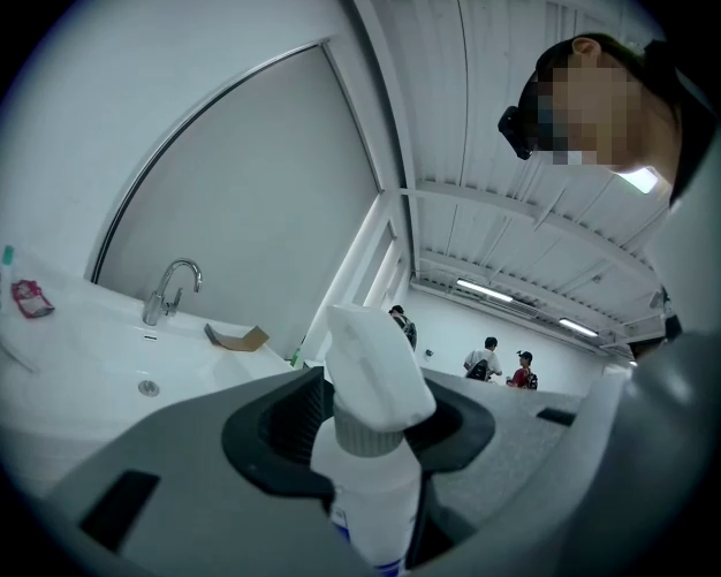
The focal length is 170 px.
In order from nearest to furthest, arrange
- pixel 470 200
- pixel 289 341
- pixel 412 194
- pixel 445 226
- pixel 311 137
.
pixel 311 137 → pixel 289 341 → pixel 470 200 → pixel 412 194 → pixel 445 226

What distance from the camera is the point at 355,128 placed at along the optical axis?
3.750 ft

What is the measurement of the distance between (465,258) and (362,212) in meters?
2.358

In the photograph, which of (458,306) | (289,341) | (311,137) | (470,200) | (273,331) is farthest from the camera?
(458,306)

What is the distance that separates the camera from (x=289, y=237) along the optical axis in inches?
42.04

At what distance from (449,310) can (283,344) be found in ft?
12.981

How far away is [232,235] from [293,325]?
0.888 m

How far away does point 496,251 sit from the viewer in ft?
7.750

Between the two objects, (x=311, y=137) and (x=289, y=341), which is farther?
(x=289, y=341)

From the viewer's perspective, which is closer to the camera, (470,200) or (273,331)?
(273,331)

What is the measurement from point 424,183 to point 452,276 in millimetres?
2470

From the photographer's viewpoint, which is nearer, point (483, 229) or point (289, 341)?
point (289, 341)

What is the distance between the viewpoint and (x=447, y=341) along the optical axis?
3.897 meters

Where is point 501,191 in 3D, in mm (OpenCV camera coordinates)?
(1535, -1049, 1438)

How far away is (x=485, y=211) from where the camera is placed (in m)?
1.812

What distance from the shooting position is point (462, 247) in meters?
2.728

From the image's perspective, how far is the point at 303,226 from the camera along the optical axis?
1134mm

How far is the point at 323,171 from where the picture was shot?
1082 millimetres

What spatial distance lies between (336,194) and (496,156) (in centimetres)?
153.4

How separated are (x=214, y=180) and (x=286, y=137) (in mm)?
472

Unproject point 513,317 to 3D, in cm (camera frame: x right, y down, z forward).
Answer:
(365.3, 69.8, 336.7)

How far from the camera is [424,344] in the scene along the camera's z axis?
4.023 m

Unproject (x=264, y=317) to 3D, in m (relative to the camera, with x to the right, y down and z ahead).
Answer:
(-0.664, 0.200, 1.103)
